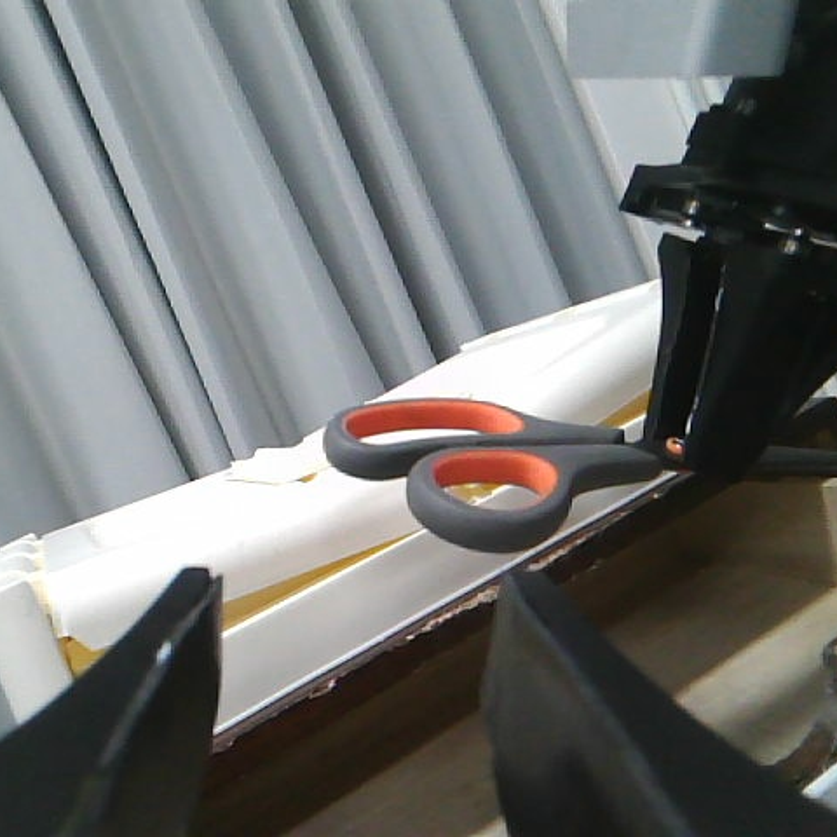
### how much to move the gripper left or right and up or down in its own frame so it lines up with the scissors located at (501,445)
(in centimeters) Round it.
right 4, then down 3

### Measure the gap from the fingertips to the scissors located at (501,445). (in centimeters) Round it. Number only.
14

